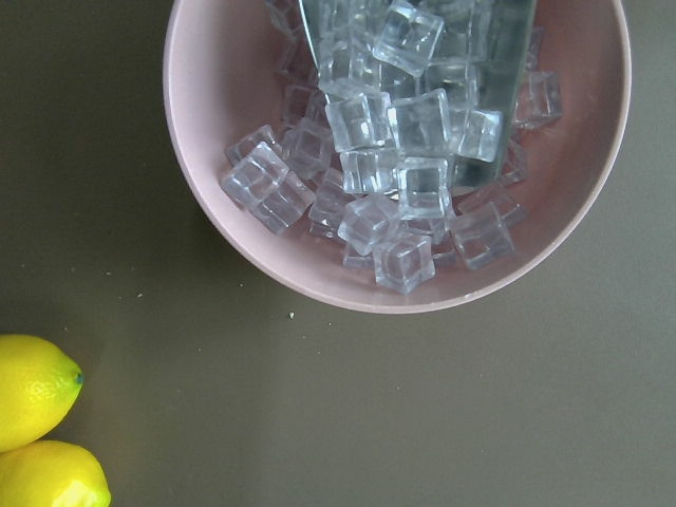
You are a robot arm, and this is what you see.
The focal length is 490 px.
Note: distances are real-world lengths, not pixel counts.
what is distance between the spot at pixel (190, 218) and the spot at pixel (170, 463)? 165 mm.
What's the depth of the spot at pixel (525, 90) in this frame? 249 mm.
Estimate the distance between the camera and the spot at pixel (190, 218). 312 mm.
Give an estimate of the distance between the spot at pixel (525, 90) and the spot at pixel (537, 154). 35 mm.
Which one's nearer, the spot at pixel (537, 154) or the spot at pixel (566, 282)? The spot at pixel (537, 154).
